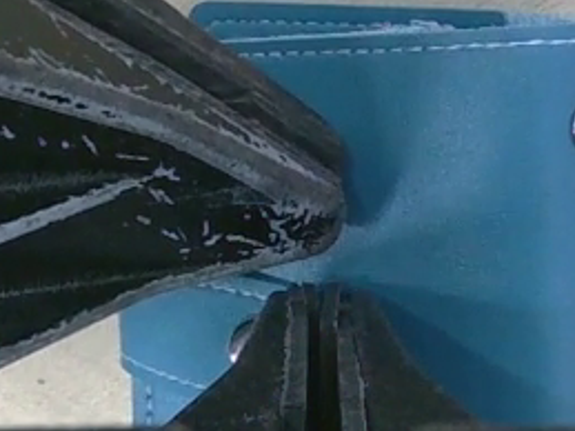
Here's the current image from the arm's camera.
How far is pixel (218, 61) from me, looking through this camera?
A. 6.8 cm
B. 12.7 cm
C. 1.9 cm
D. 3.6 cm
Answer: B
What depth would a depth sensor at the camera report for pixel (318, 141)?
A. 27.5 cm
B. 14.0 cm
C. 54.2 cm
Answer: B
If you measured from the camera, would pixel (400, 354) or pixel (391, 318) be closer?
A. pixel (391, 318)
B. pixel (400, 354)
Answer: B
